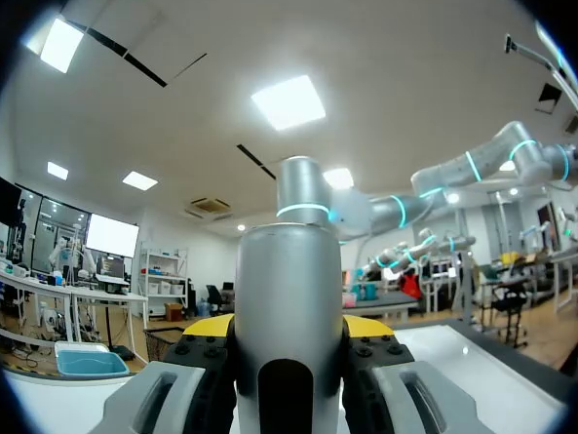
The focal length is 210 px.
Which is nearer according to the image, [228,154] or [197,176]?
[228,154]

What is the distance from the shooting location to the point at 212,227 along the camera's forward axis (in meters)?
5.474

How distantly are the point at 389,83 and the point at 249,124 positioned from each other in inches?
63.17

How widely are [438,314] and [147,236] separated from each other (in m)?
6.562

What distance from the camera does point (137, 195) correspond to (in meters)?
3.581

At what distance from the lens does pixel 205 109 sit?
189.7 centimetres

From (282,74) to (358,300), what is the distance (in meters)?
2.189

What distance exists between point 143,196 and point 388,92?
15.292 feet

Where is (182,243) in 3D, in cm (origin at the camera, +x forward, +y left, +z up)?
(484.0, 276.6, -65.3)

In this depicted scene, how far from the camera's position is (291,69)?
60.35 inches

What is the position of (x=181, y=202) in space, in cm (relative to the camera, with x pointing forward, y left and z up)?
(406.4, 233.0, 34.3)

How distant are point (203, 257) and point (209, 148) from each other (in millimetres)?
3669

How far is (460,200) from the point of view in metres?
3.705

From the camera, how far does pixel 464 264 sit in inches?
60.28

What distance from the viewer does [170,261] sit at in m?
4.486

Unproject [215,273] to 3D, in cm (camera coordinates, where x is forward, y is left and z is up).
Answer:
(555.8, 212.4, -161.6)

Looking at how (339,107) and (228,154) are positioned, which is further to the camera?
(228,154)

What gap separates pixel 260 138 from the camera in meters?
2.442

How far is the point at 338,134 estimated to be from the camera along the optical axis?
93.62 inches

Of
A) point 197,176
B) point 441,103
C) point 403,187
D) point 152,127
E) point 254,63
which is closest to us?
point 254,63

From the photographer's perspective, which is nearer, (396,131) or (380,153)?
(396,131)

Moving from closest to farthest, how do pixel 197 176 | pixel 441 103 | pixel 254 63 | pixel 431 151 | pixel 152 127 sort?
pixel 254 63 < pixel 441 103 < pixel 152 127 < pixel 431 151 < pixel 197 176

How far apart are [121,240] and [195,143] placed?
152.0 cm
